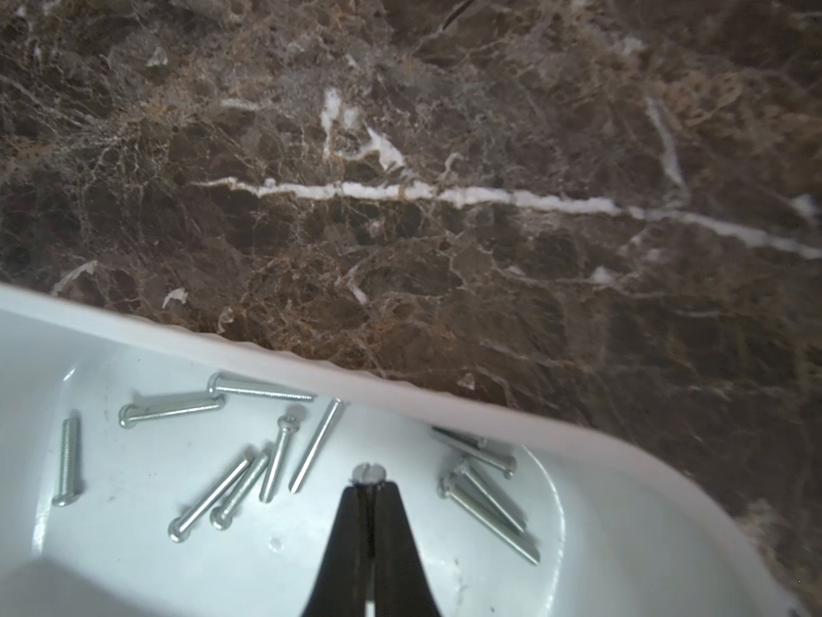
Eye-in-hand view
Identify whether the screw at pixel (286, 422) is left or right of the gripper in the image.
left
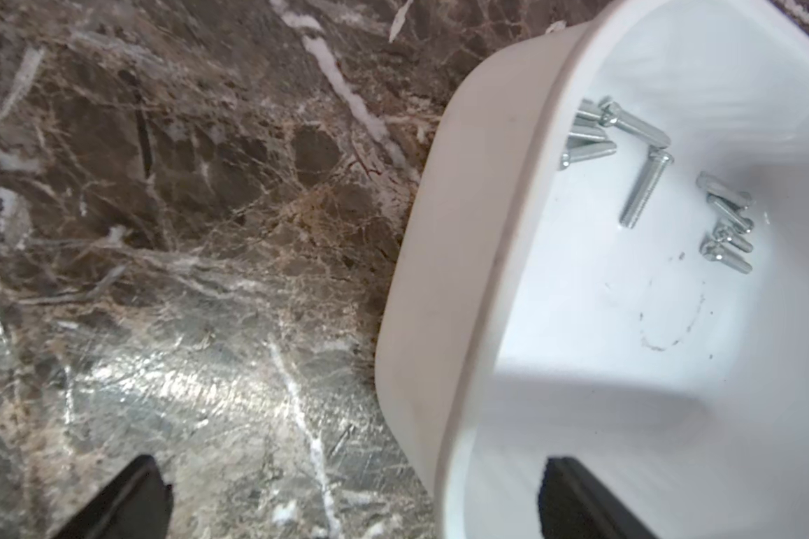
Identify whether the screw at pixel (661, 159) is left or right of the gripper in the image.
right
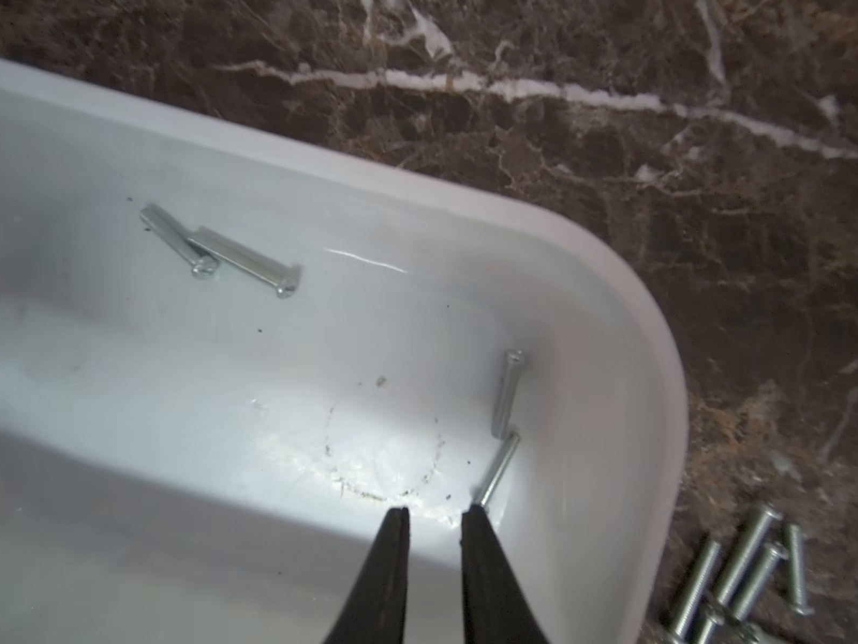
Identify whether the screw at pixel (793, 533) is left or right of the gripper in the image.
right
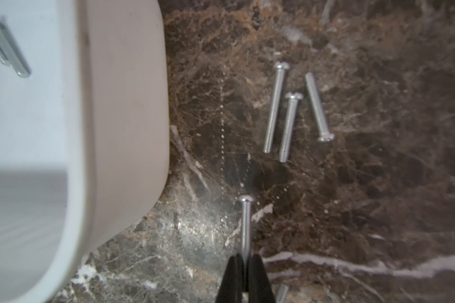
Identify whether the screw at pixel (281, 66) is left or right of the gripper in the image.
right
